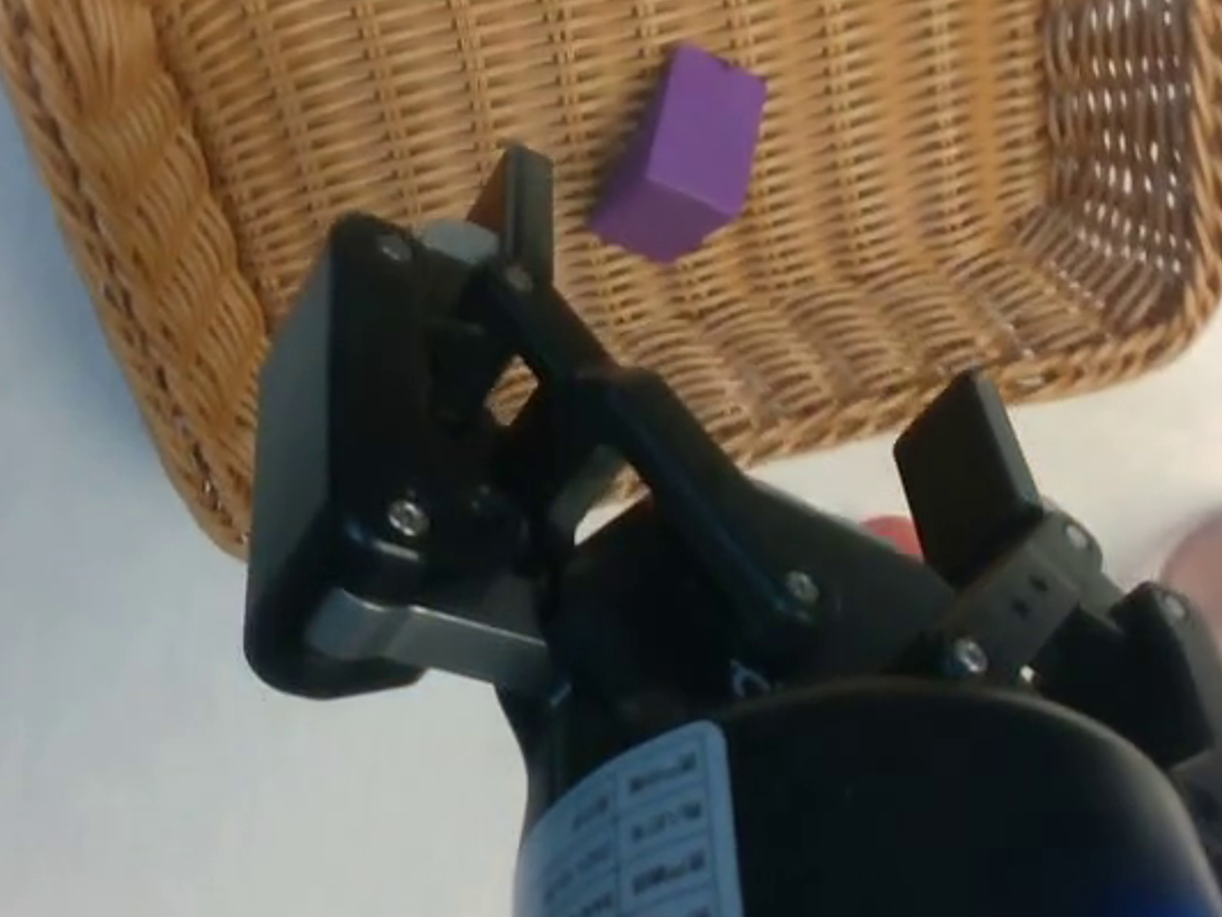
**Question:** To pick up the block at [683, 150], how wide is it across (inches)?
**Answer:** 1.4 in

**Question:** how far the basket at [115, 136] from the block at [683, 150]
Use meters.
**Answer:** 0.152 m

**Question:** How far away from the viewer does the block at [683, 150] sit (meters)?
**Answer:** 0.391 m

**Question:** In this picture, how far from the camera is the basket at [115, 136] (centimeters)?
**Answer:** 35.5 cm

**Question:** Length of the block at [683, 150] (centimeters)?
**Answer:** 6.0 cm

